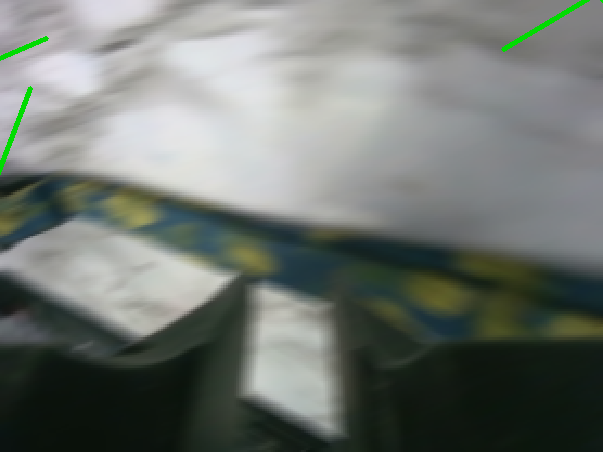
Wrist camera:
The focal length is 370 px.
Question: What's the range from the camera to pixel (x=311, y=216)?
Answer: 18.0 cm

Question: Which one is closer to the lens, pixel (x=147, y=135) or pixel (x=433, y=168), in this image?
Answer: pixel (x=433, y=168)

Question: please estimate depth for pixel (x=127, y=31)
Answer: 16.8 cm

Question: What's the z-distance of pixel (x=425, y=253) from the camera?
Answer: 15.7 cm

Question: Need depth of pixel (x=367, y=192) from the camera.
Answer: 15.6 cm

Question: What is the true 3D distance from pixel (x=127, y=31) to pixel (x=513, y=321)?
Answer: 20.5 cm

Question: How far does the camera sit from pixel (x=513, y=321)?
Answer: 13.8 cm

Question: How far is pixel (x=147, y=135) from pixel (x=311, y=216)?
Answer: 10.3 cm

